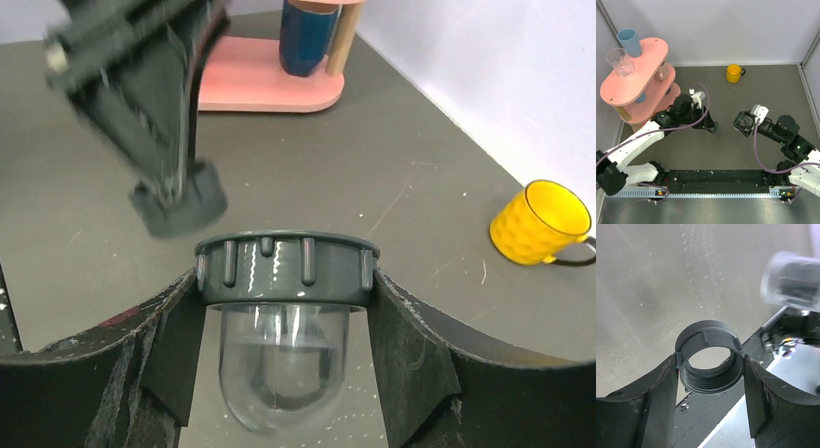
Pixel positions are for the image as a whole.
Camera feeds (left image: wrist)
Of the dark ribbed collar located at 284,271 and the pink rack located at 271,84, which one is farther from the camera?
the pink rack

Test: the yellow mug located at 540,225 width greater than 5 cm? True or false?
true

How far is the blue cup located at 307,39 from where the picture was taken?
54.4 cm

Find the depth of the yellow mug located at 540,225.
44.3 cm

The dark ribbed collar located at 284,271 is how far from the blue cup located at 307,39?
52.6 cm

